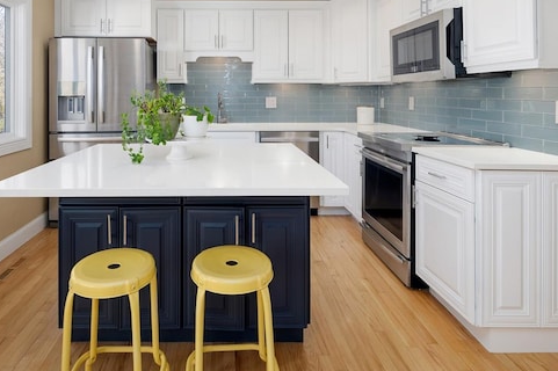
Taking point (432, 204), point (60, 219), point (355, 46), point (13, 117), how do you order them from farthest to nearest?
point (355, 46)
point (13, 117)
point (432, 204)
point (60, 219)

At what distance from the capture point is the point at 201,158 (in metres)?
2.61

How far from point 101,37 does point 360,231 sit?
10.1ft

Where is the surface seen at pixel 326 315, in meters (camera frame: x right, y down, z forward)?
(0.26, 0.73, 2.70)

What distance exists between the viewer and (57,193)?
1.69 metres

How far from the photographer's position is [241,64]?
5409 mm

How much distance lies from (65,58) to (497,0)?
3.59 metres

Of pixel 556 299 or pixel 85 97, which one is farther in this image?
pixel 85 97

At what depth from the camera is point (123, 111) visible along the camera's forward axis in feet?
14.5

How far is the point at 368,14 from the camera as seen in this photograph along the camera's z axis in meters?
4.68

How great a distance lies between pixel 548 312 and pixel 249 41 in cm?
383

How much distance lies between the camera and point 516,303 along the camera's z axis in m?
2.32

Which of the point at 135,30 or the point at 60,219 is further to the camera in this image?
the point at 135,30

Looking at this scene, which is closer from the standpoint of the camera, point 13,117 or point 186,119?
point 186,119

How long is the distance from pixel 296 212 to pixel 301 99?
11.5 ft

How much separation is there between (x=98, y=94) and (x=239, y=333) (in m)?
3.01

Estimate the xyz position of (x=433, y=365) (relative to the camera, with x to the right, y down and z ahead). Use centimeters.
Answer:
(69, 81, 221)

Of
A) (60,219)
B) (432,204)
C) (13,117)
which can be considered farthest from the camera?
(13,117)

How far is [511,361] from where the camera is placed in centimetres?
228

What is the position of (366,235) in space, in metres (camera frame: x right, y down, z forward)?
(0.72, 0.42, 4.03)

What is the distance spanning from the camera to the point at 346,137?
4.77m

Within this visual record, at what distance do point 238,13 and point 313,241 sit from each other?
259 cm

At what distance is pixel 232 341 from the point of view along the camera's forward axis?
232cm
